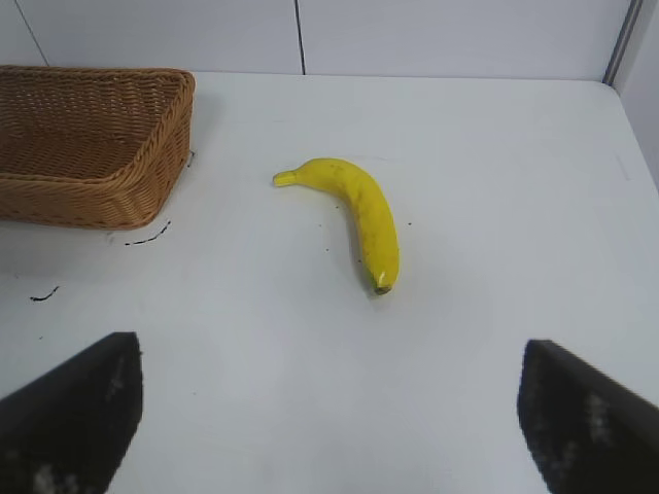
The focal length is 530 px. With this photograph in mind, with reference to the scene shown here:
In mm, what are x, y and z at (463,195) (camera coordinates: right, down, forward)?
(132, -41, 533)

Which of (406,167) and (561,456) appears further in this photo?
(406,167)

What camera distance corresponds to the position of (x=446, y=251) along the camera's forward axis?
48.0 centimetres

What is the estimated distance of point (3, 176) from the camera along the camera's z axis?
17.74 inches

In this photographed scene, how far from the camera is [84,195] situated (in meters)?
0.448

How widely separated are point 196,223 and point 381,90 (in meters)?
0.312

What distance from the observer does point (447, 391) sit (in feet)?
1.258

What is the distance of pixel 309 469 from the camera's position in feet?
1.142

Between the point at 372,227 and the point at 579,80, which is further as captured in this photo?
the point at 579,80

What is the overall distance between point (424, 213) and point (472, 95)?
233 millimetres

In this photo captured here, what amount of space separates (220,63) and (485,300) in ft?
1.627

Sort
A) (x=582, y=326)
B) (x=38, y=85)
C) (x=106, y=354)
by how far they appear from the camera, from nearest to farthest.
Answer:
(x=106, y=354) < (x=582, y=326) < (x=38, y=85)

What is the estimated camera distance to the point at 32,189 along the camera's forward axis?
17.65 inches

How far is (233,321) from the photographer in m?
0.435

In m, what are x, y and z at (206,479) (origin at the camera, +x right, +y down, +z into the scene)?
(-0.082, 0.159, 0.347)

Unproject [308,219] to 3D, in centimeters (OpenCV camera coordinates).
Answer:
(-2.4, -1.6, 51.7)

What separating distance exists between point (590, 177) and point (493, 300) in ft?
0.660

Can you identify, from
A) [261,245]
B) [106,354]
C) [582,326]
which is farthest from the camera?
[261,245]

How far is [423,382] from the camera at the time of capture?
389 mm

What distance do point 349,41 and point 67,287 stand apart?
17.50 inches

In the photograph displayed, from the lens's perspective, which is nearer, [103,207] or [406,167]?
[103,207]

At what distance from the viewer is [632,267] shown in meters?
0.459

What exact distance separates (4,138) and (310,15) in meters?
0.391
